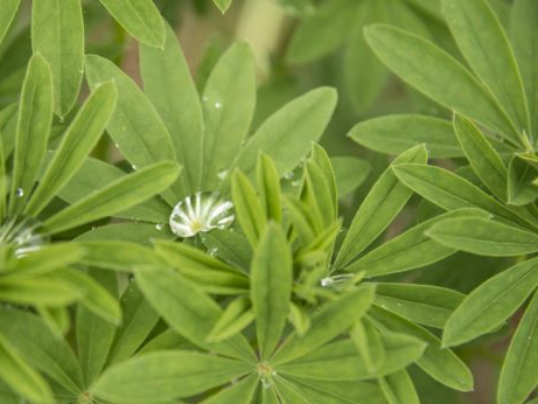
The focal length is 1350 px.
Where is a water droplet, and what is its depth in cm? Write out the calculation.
Location: (201, 214)
Endpoints: (168, 222), (233, 207)
Apparent span = √((233 - 168)² + (222 - 207)²) = 67 px
Real span ≈ 1.4 cm
Distance from the camera = focal length × real span / apparent span = 1350 × 1.4 / 67 = 28.2 cm
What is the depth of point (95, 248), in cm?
24.8
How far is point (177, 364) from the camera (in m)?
0.247
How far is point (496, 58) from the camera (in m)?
0.296
